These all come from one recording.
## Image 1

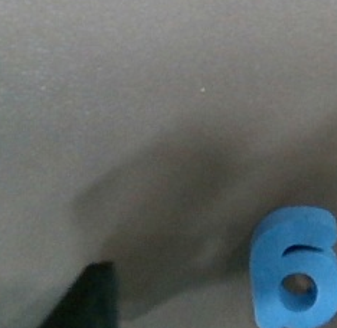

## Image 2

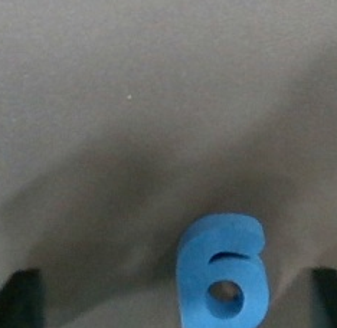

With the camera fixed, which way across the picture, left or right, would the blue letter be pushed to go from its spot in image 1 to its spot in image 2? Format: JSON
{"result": "left"}
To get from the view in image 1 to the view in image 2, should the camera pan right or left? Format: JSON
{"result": "right"}
